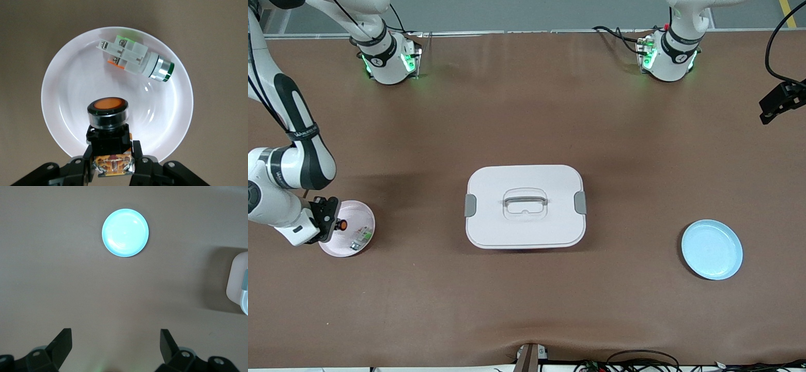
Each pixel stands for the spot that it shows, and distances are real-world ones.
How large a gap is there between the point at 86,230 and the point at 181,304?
0.498 meters

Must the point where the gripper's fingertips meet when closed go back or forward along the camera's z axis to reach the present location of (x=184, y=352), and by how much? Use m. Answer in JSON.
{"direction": "back", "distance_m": 0.057}

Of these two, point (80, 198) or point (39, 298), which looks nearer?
point (80, 198)

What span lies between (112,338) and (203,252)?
1.737ft

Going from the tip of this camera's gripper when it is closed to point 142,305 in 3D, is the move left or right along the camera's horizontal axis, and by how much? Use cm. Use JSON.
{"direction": "right", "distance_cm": 8.5}

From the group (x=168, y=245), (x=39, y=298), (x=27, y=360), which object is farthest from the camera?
(x=39, y=298)

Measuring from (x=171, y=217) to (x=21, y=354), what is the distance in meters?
0.936

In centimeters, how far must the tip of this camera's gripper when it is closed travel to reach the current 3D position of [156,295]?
48.5

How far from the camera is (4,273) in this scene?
68.3cm

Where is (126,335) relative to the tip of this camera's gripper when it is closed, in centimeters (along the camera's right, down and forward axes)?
(1.4, 18.1, 50.1)

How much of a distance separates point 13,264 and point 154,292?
642mm

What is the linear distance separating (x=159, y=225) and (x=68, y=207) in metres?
0.380

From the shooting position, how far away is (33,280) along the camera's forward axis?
0.673 m

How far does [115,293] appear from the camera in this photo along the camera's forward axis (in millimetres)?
644

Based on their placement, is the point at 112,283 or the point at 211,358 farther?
the point at 112,283

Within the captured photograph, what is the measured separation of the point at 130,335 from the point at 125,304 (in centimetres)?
14.3

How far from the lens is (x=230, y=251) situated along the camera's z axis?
0.577 meters

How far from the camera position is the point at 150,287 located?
0.627 meters

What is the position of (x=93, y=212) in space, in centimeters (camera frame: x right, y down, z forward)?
(-13.0, -27.7, 60.8)

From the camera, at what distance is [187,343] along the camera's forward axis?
64.3cm

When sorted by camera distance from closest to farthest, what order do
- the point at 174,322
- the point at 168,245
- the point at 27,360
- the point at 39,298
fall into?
the point at 27,360, the point at 168,245, the point at 174,322, the point at 39,298

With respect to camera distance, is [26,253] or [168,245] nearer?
[168,245]

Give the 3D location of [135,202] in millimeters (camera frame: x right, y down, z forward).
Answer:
(42, -307, 587)

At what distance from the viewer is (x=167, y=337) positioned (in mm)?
131

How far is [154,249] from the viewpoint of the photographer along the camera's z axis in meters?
0.604

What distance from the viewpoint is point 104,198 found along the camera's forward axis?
23.48 inches

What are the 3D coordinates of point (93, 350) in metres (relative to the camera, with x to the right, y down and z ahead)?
(-0.146, 0.323, 0.691)
